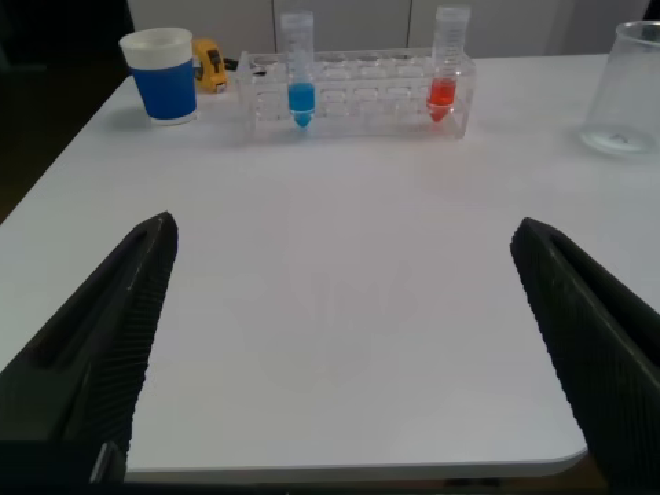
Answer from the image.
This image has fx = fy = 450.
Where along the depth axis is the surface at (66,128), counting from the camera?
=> ~217.9 centimeters
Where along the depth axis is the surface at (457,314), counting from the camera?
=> ~29.0 centimeters
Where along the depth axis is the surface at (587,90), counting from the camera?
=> ~56.6 centimeters
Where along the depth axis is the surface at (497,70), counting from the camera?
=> ~61.6 centimeters
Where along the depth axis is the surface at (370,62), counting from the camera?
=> ~47.3 centimeters
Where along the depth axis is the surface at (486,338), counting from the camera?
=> ~27.6 centimeters
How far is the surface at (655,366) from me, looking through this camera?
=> ~7.4 centimeters
